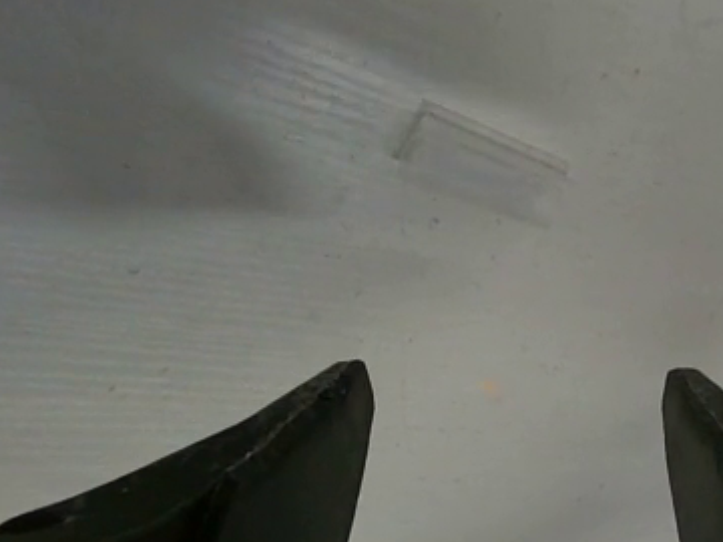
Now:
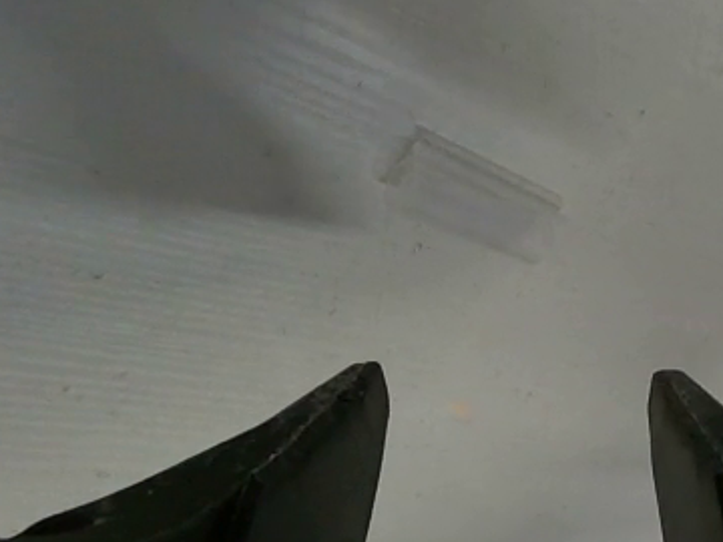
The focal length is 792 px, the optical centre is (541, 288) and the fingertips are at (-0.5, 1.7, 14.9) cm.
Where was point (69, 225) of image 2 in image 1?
[103, 223]
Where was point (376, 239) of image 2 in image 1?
[394, 217]
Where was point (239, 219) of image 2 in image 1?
[261, 206]
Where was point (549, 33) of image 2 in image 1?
out of view
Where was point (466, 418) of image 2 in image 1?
[497, 396]
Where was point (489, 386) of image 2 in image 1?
[516, 362]
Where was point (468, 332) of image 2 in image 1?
[491, 306]
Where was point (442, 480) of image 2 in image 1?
[479, 464]
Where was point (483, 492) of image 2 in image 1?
[519, 475]
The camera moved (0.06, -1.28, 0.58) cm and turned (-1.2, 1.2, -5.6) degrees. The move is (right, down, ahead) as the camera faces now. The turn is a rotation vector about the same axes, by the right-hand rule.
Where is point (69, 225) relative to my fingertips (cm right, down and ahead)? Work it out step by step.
In image 1: (103, 223)
Lens distortion: small
With the camera's turn undone = (103, 223) rotated by (1.2, -1.2, 5.6) degrees = (89, 162)
Shift in y = 162 - 225 = -63 px
Pixels from centre = 162 - 288 = -126 px
Depth = (focal length * move down - pixels from centre * move ahead) / shift = (792 * (-1.28) - (-126) * 0.58) / (-63) = (-1013.76 - (-73.08)) / (-63) = -940.68 / (-63) = 14.9 cm
Right of the camera = (x - centre x) * depth / focal length = (69 - 541) * 14.9 / 792 = -8.9 cm
Down from the camera = (y - centre y) * depth / focal length = (225 - 288) * 14.9 / 792 = -1.2 cm
From the fingertips = (right, down, depth) - fingertips = (-8.9, -1.2, 14.9) - (-0.5, 1.7, 14.9) = (-8.4, -2.9, 0.0) cm
Between the fingers? no
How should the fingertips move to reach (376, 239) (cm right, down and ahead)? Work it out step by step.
In image 1: (394, 217)
Lens distortion: small
With the camera's turn undone = (394, 217) rotated by (1.2, -1.2, 5.6) degrees = (385, 185)
Shift in y = 185 - 239 = -54 px
Pixels from centre = 185 - 288 = -103 px
Depth = (focal length * move down - pixels from centre * move ahead) / shift = (792 * (-1.28) - (-103) * 0.58) / (-54) = (-1013.76 - (-59.74)) / (-54) = -954.02 / (-54) = 17.7 cm
Right of the camera = (x - centre x) * depth / focal length = (376 - 541) * 17.7 / 792 = -3.7 cm
Down from the camera = (y - centre y) * depth / focal length = (239 - 288) * 17.7 / 792 = -1.1 cm
From the fingertips = (right, down, depth) - fingertips = (-3.7, -1.1, 17.7) - (-0.5, 1.7, 14.9) = (-3.2, -2.8, 2.8) cm
Between the fingers? no
